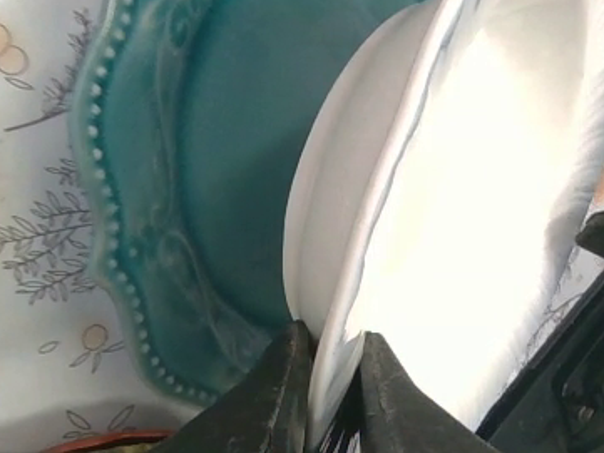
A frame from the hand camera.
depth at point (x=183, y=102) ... 7.0 inches
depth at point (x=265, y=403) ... 3.8 inches
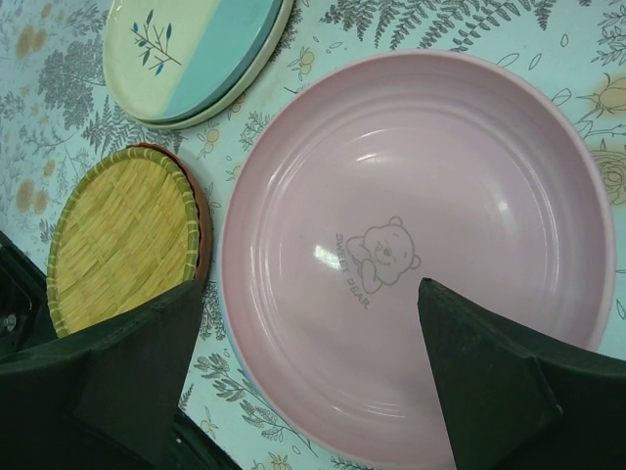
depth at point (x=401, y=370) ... 7.6 inches
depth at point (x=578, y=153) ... 5.6 inches
